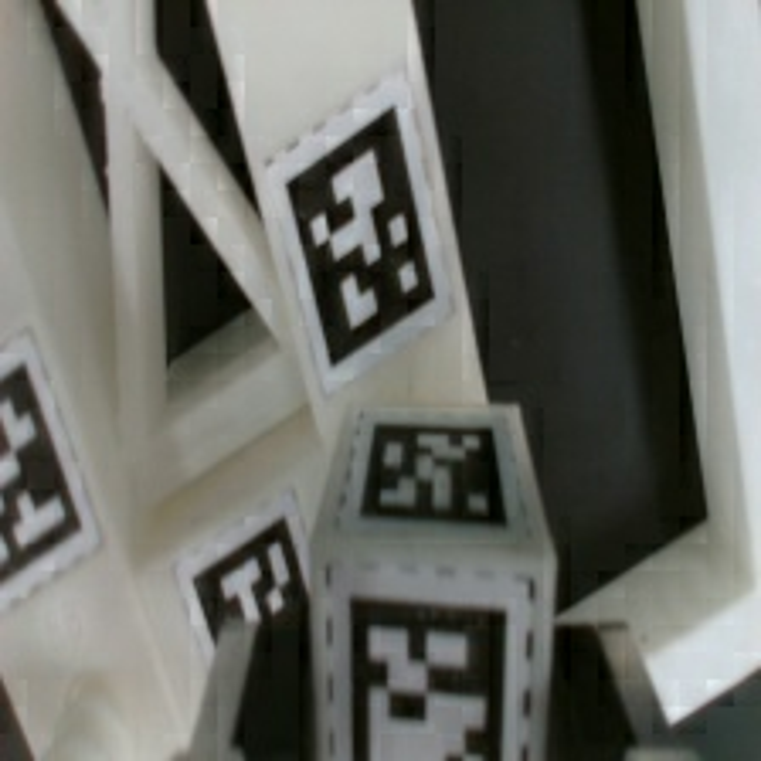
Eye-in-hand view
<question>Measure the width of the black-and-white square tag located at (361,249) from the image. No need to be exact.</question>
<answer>4 centimeters.</answer>
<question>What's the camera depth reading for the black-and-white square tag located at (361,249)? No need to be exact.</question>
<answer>14 centimeters.</answer>
